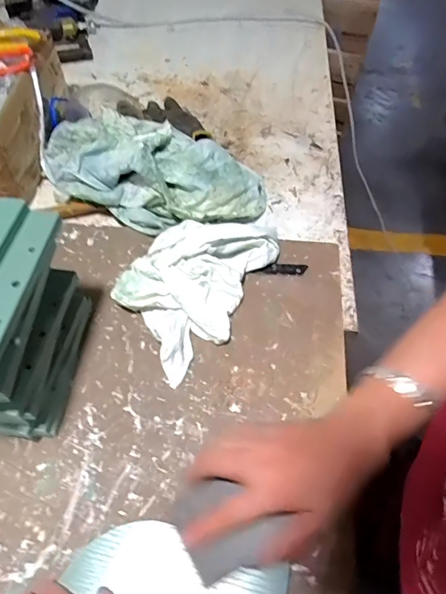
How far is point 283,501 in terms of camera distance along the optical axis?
33.0cm

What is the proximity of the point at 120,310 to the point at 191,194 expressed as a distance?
0.166 m

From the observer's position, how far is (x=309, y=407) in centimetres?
43.1

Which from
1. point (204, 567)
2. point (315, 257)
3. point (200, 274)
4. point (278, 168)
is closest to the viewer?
point (204, 567)

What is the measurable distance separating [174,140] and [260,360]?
307 mm

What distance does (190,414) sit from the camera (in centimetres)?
42.6

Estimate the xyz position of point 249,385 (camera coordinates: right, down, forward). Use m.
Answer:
(0.027, 0.089, 0.444)

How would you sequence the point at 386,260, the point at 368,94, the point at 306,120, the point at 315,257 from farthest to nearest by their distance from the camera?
the point at 368,94 > the point at 386,260 > the point at 306,120 > the point at 315,257

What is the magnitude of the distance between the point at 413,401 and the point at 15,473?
347 mm

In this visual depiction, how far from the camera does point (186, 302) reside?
47.3cm

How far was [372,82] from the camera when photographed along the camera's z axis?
2.310 meters

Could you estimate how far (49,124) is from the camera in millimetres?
640

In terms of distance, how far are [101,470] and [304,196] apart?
1.446 ft

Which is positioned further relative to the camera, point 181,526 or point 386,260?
point 386,260

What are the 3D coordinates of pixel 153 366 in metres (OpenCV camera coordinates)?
(-0.072, 0.073, 0.454)

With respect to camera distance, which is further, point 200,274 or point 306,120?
point 306,120

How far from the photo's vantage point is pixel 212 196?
1.763ft

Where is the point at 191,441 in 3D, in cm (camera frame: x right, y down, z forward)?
(-3.0, 13.5, 41.1)

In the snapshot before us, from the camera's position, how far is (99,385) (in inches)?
17.41

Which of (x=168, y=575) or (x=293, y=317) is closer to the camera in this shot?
(x=168, y=575)

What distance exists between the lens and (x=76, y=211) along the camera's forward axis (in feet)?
1.917

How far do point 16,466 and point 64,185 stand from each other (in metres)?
0.342

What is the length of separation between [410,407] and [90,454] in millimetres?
281
